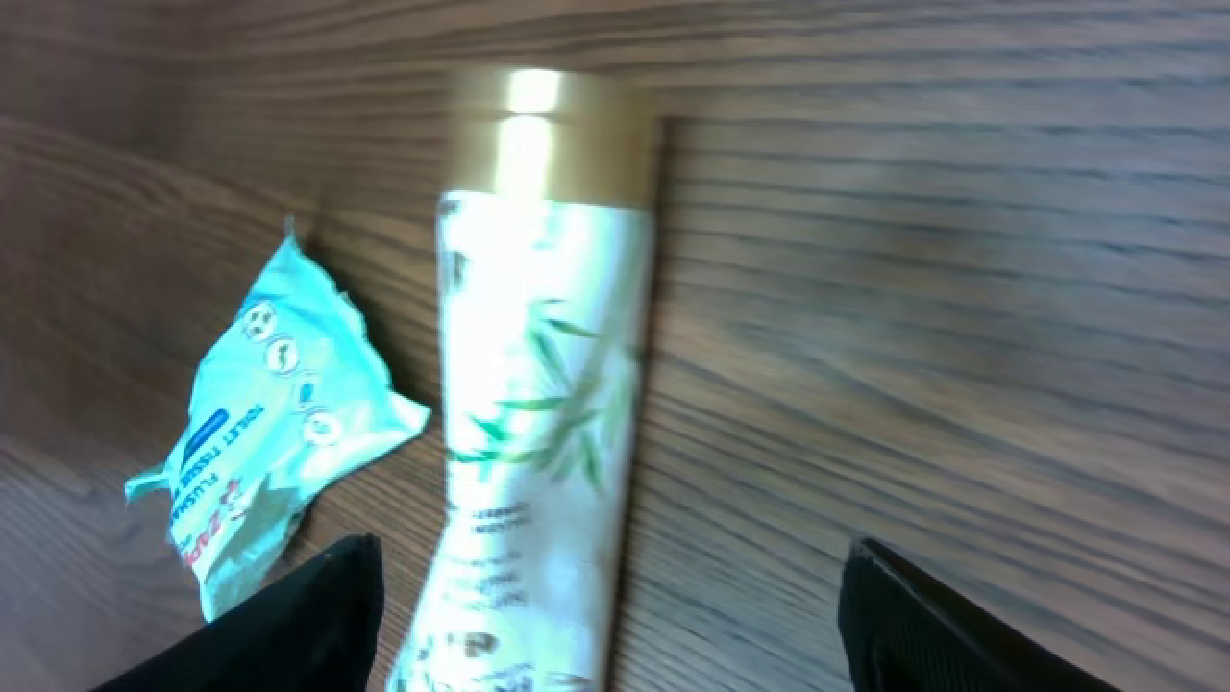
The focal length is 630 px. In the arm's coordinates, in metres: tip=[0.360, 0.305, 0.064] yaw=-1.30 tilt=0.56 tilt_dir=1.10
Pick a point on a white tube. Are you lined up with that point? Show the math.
White tube: at (544, 218)
Spot straight below the gripper: (726, 464)
Offset right in the picture ≈ -0.028 m
Offset up in the picture ≈ 0.059 m
Picture right, in the arm's axes = (cos(yaw), sin(yaw)) = (cos(-1.30), sin(-1.30)) = (0.267, -0.964)
Picture up, in the arm's axes = (-sin(yaw), cos(yaw)) = (0.964, 0.267)
Move = offset right × picture right + offset up × picture up = -0.028 × (0.267, -0.964) + 0.059 × (0.964, 0.267) = (0.049, 0.043) m
New position = tip + move = (0.360, 0.305) + (0.049, 0.043) = (0.409, 0.348) m
Length of the move = √(0.049² + 0.043²) = 0.065 m
Lined up (within 0.02 m)? 0.065 ≥ 0.02, so no
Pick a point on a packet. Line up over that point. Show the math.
Packet: at (296, 412)
Spot straight below the gripper: (726, 464)
Offset right in the picture ≈ -0.131 m
Offset up in the picture ≈ 0.006 m
Picture right, in the arm's axes = (cos(yaw), sin(yaw)) = (cos(-1.30), sin(-1.30)) = (0.267, -0.964)
Picture up, in the arm's axes = (-sin(yaw), cos(yaw)) = (0.964, 0.267)
Move = offset right × picture right + offset up × picture up = -0.131 × (0.267, -0.964) + 0.006 × (0.964, 0.267) = (-0.029, 0.128) m
New position = tip + move = (0.360, 0.305) + (-0.029, 0.128) = (0.331, 0.433) m
Length of the move = √((-0.029)² + 0.128²) = 0.131 m
Lined up already (within 0.02 m)? 0.131 ≥ 0.02, so no
